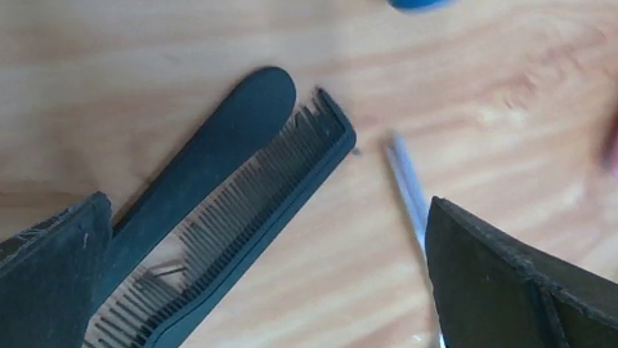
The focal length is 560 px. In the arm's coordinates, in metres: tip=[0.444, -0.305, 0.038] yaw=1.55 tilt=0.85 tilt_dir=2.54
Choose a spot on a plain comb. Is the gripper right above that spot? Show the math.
Plain comb: pixel (169, 294)
Where the gripper would land: (221, 187)
Gap right in the image ≈ -0.016 m
Gap up in the image ≈ -0.032 m
Image right, in the arm's axes = (cos(yaw), sin(yaw)) = (cos(1.55), sin(1.55)) = (0.021, 1.000)
Image up, in the arm's axes = (-sin(yaw), cos(yaw)) = (-1.000, 0.021)
Move = gap right × image right + gap up × image up = -0.016 × (0.021, 1.000) + (-0.032) × (-1.000, 0.021) = (0.032, -0.017) m
New position = tip + move = (0.444, -0.305) + (0.032, -0.017) = (0.476, -0.322) m
Distance to move = √(0.032² + (-0.017)²) = 0.036 m
Lined up (within 0.02 m)? 0.036 ≥ 0.02, so no
